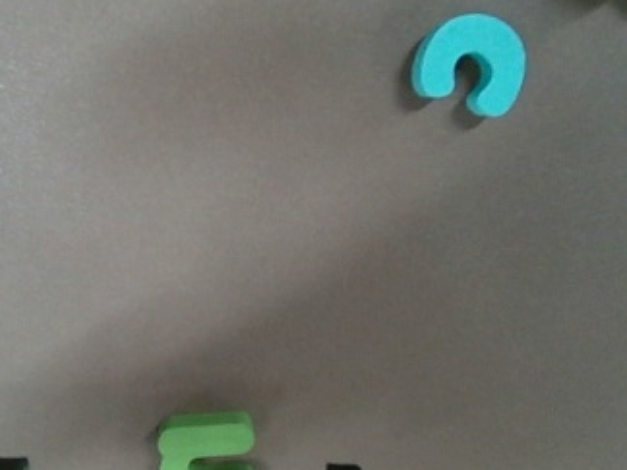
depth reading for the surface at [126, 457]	0.191 metres
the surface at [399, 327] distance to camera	0.197 metres
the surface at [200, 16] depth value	0.175 metres
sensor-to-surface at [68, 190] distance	0.177 metres
